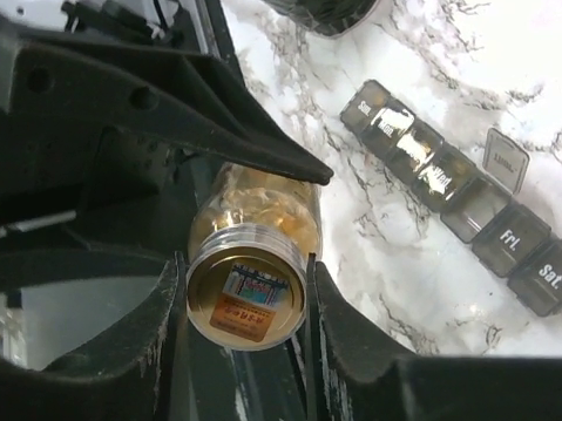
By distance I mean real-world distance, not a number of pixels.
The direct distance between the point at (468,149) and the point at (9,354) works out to 71.8 cm.
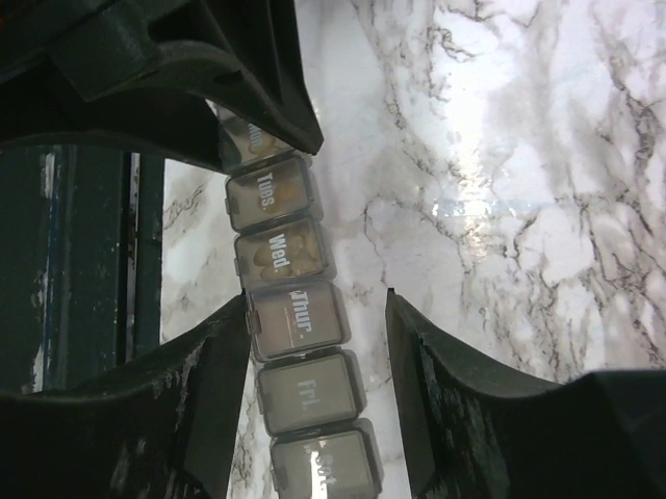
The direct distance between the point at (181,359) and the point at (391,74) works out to 23.4 cm.
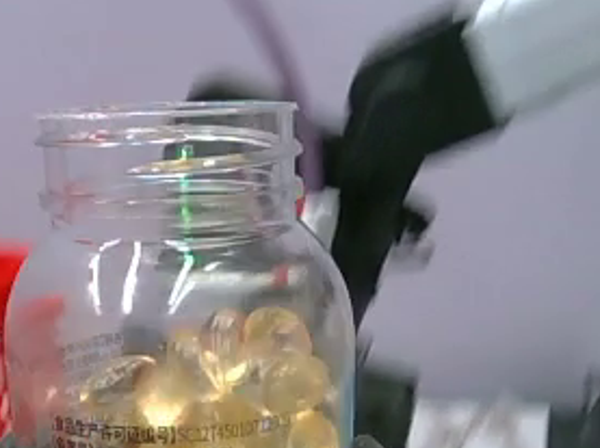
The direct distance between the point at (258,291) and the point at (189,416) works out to 1.8 cm.
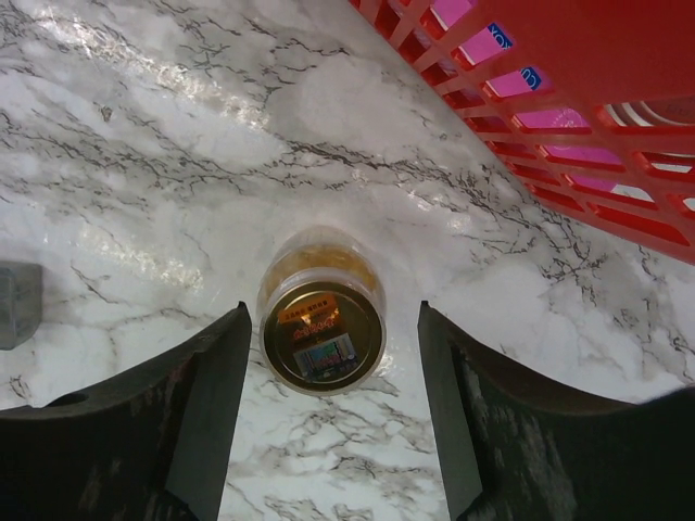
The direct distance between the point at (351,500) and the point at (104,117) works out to 24.8 cm.
